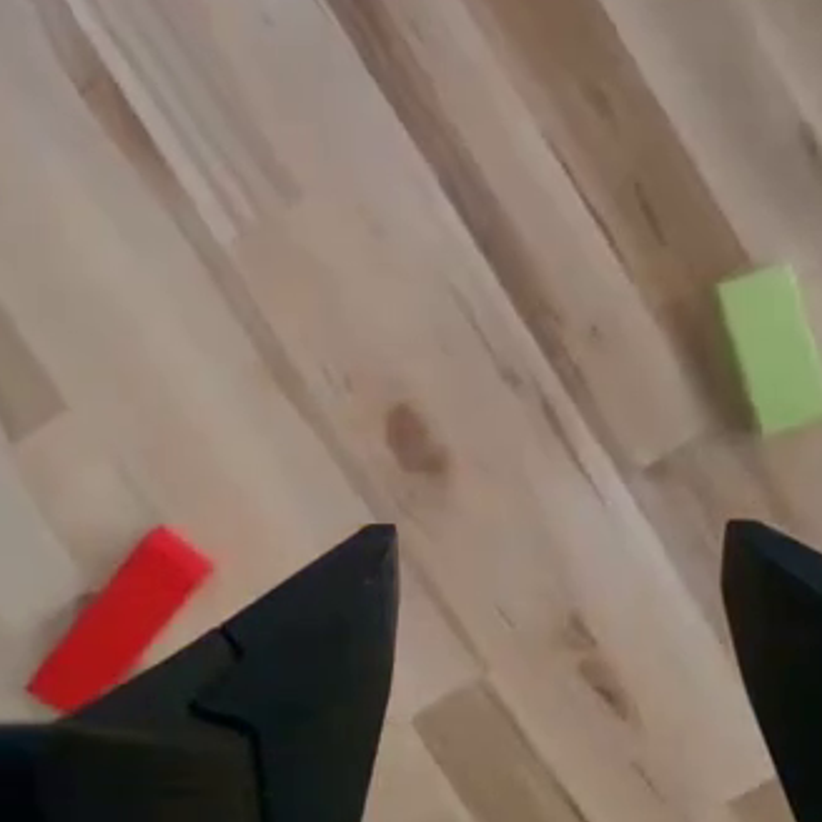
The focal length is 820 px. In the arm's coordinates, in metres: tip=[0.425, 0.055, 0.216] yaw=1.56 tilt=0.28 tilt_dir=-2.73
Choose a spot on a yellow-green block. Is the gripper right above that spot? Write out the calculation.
Yellow-green block: pixel (775, 347)
Spot straight below the gripper: (585, 404)
Gap right in the image: about 0.071 m
Gap up in the image: about 0.023 m
Image right, in the arm's axes = (cos(yaw), sin(yaw)) = (cos(1.56), sin(1.56)) = (0.011, 1.000)
Image up, in the arm's axes = (-sin(yaw), cos(yaw)) = (-1.000, 0.011)
Move = gap right * image right + gap up * image up = 0.071 * (0.011, 1.000) + 0.023 * (-1.000, 0.011) = (-0.022, 0.071) m
New position = tip + move = (0.425, 0.055) + (-0.022, 0.071) = (0.403, 0.126) m
Length of the move = sqrt((-0.022)^2 + 0.071^2) = 0.074 m
Lined up (within 0.02 m)? 0.074 >= 0.02, so no
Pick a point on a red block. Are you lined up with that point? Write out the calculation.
Red block: pixel (121, 620)
Spot straight below the gripper: (585, 404)
Gap right in the image: about -0.190 m
Gap up in the image: about -0.090 m
Image right, in the arm's axes = (cos(yaw), sin(yaw)) = (cos(1.56), sin(1.56)) = (0.011, 1.000)
Image up, in the arm's axes = (-sin(yaw), cos(yaw)) = (-1.000, 0.011)
Move = gap right * image right + gap up * image up = -0.190 * (0.011, 1.000) + (-0.090) * (-1.000, 0.011) = (0.088, -0.191) m
New position = tip + move = (0.425, 0.055) + (0.088, -0.191) = (0.513, -0.136) m
Length of the move = sqrt(0.088^2 + (-0.191)^2) = 0.210 m
Lined up (within 0.02 m)? 0.210 >= 0.02, so no
